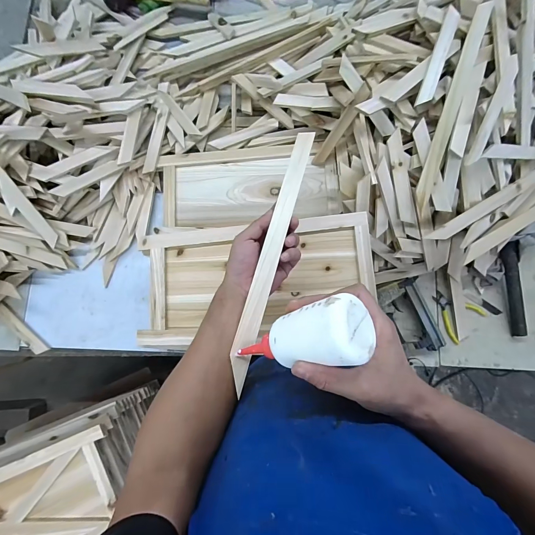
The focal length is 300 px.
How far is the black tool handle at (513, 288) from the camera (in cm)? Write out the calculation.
Edge pixels: (508, 242), (517, 336)
True size ≈ 22.2 cm
Size in pixels = √((517 - 508)² + (336 - 242)²) = 94 px
Depth = focal length · true size / size in pixels = 300 · 22.2 / 94 = 70.9 cm
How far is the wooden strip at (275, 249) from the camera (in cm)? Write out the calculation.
Edge pixels: (309, 133), (235, 387)
True size ≈ 37.5 cm
Size in pixels = √((309 - 235)² + (387 - 133)²) = 265 px
Depth = focal length · true size / size in pixels = 300 · 37.5 / 265 = 42.5 cm
